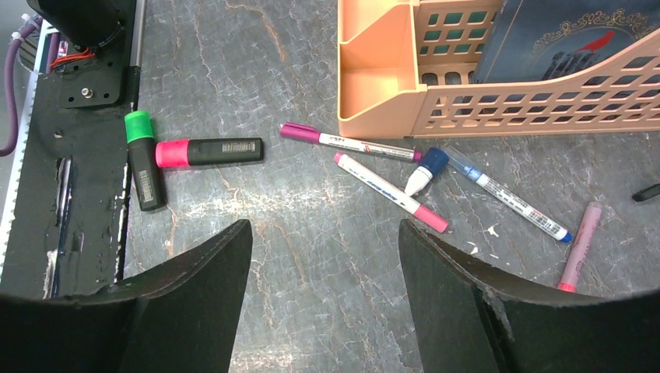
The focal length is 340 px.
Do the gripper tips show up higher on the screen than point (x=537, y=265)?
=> Yes.
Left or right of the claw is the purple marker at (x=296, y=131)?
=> The answer is left.
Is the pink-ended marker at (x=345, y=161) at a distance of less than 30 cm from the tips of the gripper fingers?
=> yes
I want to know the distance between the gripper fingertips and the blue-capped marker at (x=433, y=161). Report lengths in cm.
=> Roughly 19.3 cm.
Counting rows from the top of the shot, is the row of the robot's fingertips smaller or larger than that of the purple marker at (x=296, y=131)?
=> The row number is larger for the robot's fingertips.
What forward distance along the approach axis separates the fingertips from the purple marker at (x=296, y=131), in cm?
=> 17.5 cm more.
